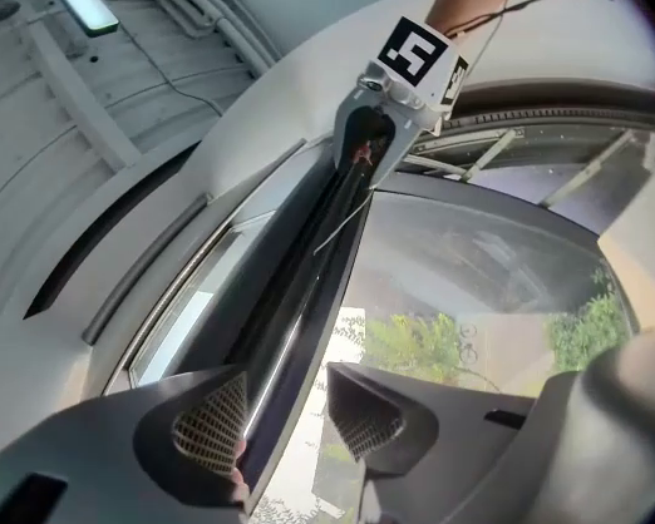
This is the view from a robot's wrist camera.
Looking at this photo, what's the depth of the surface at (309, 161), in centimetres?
Maybe 46.3 cm.

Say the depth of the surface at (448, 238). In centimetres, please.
Around 33.0 cm.

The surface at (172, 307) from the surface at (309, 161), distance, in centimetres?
I'd say 66.6 cm.

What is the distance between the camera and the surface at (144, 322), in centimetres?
13.5 cm.

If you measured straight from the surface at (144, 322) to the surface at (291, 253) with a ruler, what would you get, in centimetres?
Around 17.4 cm, point to point.

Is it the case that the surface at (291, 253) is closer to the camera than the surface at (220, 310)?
No.

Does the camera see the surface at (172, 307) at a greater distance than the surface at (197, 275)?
No.

